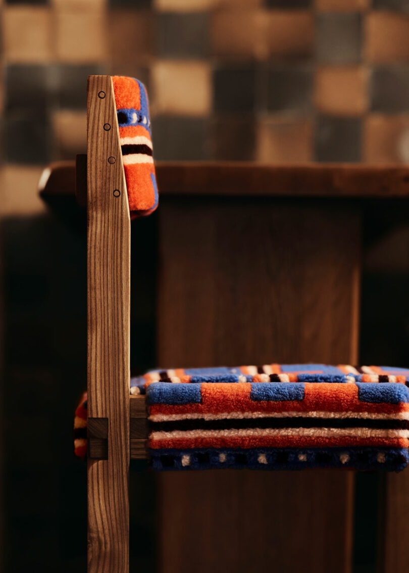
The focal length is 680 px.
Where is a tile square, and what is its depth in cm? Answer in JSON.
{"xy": [181, 88], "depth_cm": 125.2}
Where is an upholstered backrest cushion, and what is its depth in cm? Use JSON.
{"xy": [136, 144], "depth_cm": 71.7}
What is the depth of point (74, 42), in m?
1.240
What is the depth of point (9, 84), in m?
1.239
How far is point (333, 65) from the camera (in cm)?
125.9
